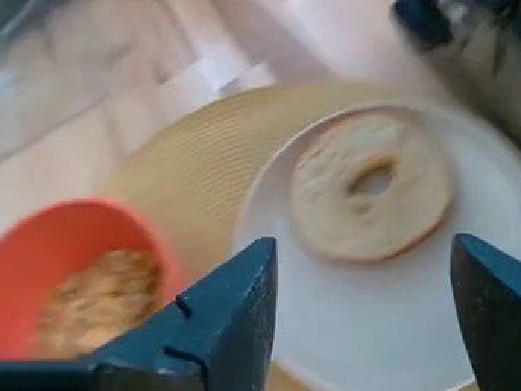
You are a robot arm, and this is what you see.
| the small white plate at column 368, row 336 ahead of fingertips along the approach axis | 13.6 cm |
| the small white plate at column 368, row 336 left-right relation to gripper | right |
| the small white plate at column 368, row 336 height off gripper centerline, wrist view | down: 13.1 cm |
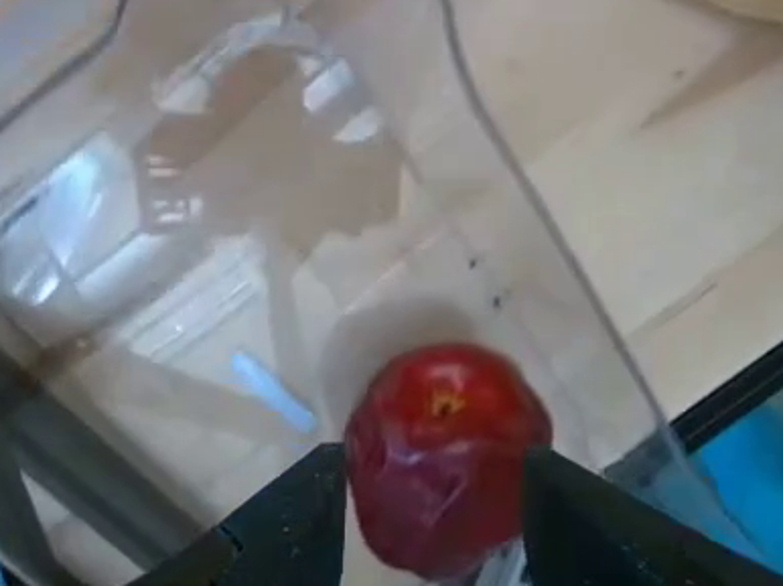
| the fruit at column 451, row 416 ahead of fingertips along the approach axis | 9.7 cm |
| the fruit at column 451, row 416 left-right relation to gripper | right |
